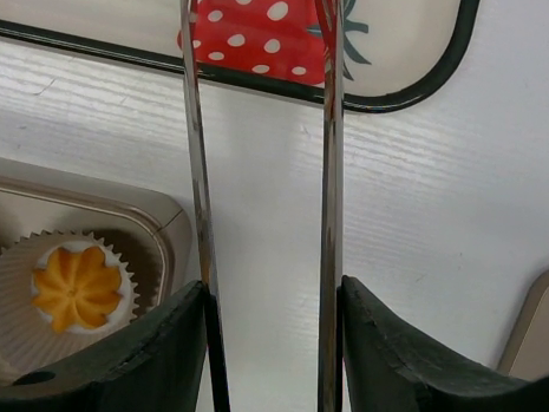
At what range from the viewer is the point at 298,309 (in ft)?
0.786

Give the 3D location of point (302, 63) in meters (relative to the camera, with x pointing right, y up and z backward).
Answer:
(0.013, 0.066, -0.218)

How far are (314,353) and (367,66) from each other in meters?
0.147

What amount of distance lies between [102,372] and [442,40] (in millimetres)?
207

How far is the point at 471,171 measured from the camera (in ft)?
0.766

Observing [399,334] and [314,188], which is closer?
[399,334]

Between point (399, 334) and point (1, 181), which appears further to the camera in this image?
point (1, 181)

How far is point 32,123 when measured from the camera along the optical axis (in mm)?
221

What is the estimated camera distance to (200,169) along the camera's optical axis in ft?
0.743

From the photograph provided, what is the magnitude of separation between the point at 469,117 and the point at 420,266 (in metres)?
0.079

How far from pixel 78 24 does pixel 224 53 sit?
0.066 m

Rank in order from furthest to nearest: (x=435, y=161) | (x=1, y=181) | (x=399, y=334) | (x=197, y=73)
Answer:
(x=435, y=161), (x=197, y=73), (x=1, y=181), (x=399, y=334)

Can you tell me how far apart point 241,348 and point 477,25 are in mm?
199

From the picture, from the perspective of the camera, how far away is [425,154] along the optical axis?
9.10 inches

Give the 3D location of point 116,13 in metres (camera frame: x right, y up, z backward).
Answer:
(-0.070, 0.086, -0.214)

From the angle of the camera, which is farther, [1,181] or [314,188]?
[314,188]

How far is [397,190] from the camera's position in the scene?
0.233 meters

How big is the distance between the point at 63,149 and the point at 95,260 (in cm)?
5.4

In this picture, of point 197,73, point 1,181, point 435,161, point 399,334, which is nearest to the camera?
point 399,334

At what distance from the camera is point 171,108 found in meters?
0.223

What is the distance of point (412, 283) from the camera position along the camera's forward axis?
240 millimetres

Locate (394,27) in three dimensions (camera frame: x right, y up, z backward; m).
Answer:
(0.056, 0.083, -0.219)

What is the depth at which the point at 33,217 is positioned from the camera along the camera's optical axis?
0.732 feet
